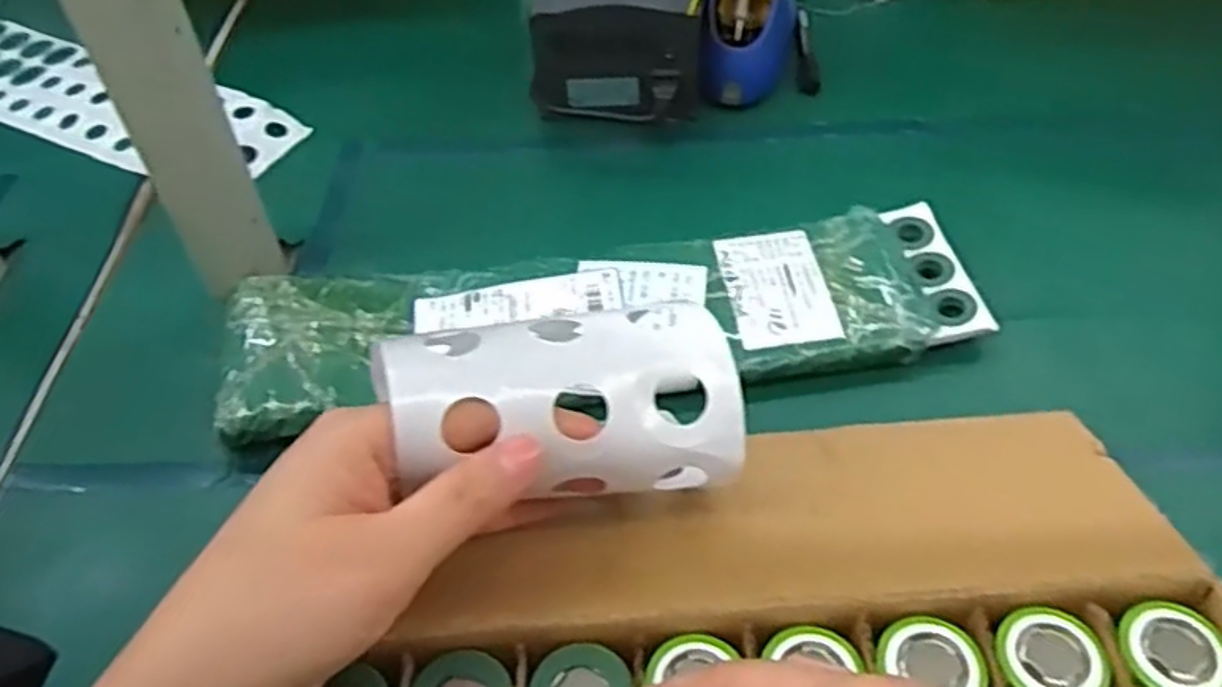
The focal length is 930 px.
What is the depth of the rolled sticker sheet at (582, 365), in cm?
30.2
